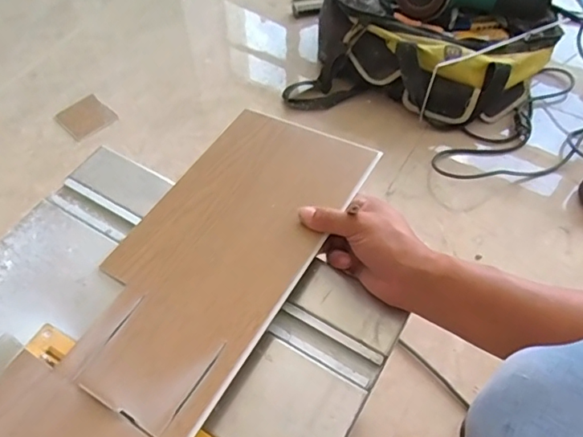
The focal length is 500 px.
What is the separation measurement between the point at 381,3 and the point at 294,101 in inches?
9.57

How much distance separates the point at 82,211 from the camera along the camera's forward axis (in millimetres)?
535

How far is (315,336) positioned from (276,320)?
0.038m

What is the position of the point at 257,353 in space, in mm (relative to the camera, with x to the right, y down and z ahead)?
(-30, 120, 448)

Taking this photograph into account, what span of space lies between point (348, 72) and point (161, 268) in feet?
2.066

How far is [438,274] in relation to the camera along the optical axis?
42.7 cm

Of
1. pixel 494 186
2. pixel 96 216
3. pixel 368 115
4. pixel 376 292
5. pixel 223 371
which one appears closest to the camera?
pixel 223 371

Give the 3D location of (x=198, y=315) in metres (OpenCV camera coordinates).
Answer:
(-0.082, 0.085, 0.446)

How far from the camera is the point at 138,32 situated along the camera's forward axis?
1124mm

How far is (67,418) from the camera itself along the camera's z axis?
40.8 centimetres

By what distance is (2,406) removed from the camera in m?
0.422

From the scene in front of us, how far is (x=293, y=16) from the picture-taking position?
113.8 centimetres

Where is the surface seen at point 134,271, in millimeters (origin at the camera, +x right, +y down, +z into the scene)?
(-151, 51, 486)

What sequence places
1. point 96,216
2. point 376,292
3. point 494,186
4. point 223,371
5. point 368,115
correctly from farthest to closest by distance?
point 368,115, point 494,186, point 96,216, point 376,292, point 223,371

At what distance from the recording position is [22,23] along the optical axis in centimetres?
118.1

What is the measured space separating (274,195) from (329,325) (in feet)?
0.480

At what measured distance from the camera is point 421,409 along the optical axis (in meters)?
0.685

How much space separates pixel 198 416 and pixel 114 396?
0.238 feet

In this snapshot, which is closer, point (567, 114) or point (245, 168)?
point (245, 168)

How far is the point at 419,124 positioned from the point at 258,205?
525mm

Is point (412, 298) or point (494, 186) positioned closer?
point (412, 298)

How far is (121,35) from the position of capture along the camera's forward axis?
1.118m

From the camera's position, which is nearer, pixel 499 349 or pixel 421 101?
pixel 499 349
